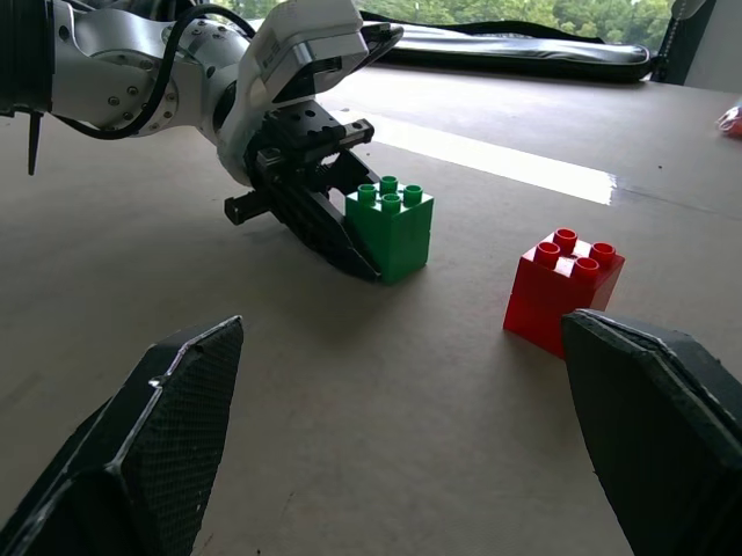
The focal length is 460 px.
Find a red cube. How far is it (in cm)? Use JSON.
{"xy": [562, 291], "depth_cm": 17.9}
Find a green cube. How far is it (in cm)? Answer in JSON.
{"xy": [392, 232], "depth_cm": 21.8}
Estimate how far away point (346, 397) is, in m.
0.169
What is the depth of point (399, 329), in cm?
20.1
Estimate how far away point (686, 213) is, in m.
0.296
